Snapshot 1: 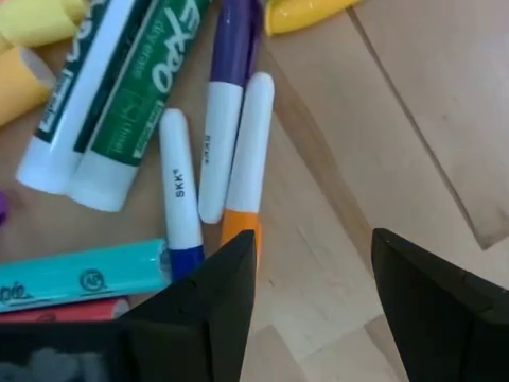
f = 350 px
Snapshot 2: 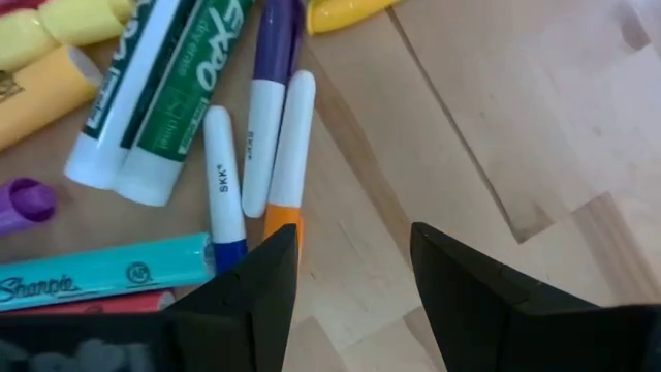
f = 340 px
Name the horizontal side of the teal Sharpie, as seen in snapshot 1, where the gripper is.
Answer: right
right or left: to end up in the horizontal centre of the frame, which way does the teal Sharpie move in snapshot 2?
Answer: right
